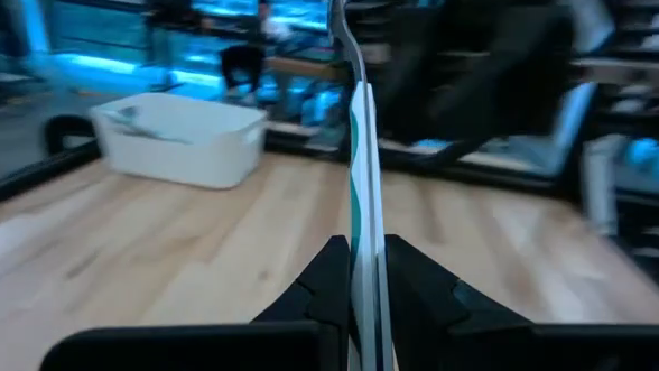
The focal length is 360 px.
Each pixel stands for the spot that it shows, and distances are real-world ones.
The distance from the point at [603, 181] to the point at [146, 44] is 4.87m.
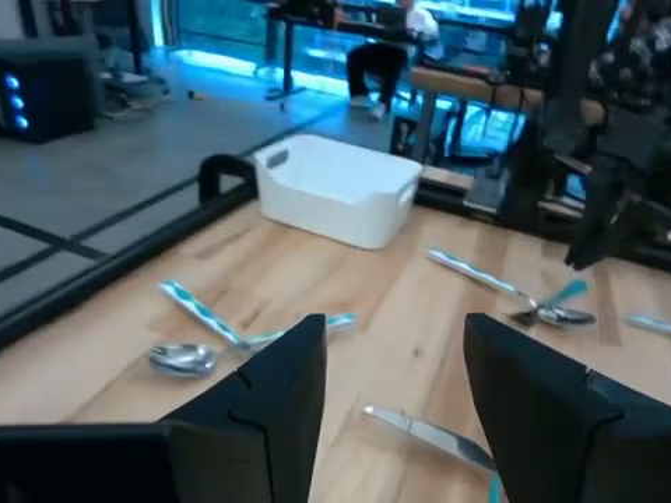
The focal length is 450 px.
The distance from the point at [280, 361] to the point at [315, 25] is 4.37m.
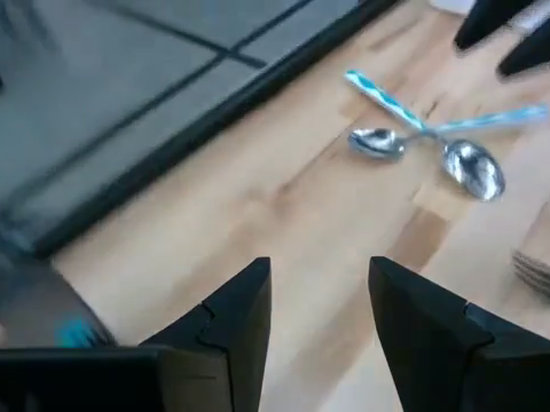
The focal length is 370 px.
The distance from the point at [127, 256] to the point at [409, 250] is 0.22m.
